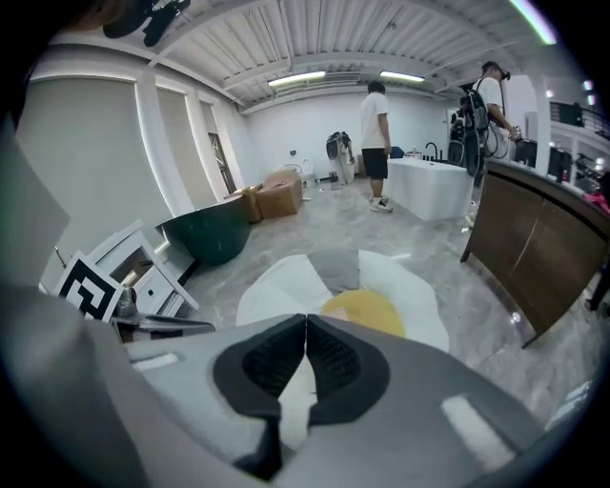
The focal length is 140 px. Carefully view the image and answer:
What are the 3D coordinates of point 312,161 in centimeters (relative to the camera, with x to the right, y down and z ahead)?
(14.0, -234.3, 372.1)

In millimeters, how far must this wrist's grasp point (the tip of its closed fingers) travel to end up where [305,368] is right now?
470

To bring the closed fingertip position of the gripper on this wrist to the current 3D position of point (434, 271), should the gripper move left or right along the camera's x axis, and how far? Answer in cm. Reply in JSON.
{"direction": "right", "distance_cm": 86.9}

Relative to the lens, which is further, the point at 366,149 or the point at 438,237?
the point at 366,149

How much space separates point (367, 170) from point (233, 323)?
77.21 inches

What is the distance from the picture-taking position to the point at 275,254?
1.354 m

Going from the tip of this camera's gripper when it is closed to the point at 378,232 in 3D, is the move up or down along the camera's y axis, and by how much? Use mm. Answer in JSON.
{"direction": "up", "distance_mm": 175}

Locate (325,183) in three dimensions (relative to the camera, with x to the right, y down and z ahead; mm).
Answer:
(498, -1665, 3717)

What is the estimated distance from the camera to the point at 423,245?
1.004m

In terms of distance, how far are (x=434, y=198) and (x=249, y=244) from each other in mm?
2088

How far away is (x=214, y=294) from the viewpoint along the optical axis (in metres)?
1.058

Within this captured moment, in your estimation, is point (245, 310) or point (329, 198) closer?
point (245, 310)

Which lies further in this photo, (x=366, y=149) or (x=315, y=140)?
(x=315, y=140)

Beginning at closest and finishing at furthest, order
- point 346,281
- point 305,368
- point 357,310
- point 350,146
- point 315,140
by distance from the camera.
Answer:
1. point 305,368
2. point 357,310
3. point 346,281
4. point 350,146
5. point 315,140

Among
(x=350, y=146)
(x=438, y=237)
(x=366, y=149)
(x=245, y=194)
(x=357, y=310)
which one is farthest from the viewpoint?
(x=350, y=146)

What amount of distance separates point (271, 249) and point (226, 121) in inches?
116.71

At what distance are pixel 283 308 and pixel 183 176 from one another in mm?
2248

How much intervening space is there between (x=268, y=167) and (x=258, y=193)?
7.833ft

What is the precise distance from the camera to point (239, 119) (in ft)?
8.916

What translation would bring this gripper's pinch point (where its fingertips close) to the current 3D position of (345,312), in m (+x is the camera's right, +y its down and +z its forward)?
(0.156, 0.209, 0.413)

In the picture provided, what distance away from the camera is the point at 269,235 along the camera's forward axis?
172.9 cm

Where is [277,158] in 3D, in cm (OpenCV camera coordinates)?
(-83.3, -244.7, 369.4)

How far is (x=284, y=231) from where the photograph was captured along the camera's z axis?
5.745ft

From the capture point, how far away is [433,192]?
1.101 meters

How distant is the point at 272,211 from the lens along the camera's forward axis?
2150 mm

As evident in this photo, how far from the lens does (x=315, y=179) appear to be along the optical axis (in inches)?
155.06

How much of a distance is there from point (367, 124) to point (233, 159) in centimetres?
259.3
